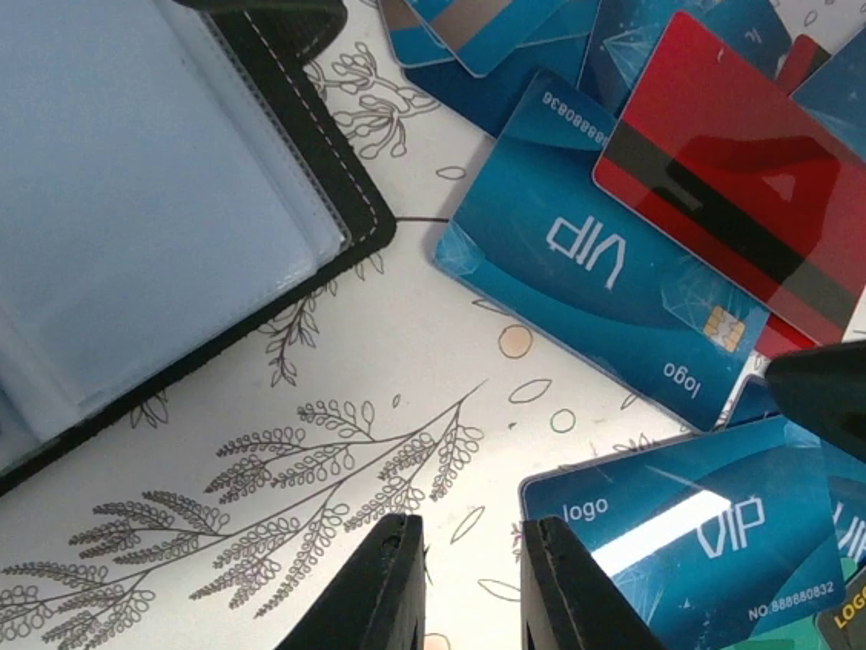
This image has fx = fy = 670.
If a tool sweeps the red card seen at (720, 163) rightward in the camera image, does the red card seen at (720, 163) get closer to the blue VIP card seen at (544, 245)?
No.
Counting pixel columns from the left edge, does the red card seen at (720, 163) sit in a lower-numbered column than the blue VIP card seen at (544, 245)?
No.
Which half of the photo should I crop off to remove the part of the card holder seen at (88, 174), right or left?
Left.
